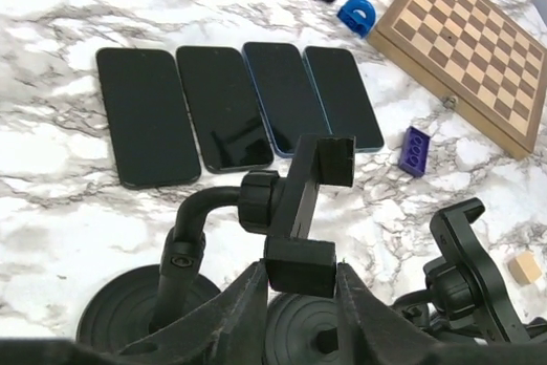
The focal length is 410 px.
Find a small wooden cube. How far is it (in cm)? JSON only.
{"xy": [524, 269], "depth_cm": 49.8}
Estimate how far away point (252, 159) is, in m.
0.408
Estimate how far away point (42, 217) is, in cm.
31.6
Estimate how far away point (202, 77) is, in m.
0.419
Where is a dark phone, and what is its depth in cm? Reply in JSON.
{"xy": [331, 66], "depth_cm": 50.5}
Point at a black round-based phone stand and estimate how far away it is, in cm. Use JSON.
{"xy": [114, 321], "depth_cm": 29.6}
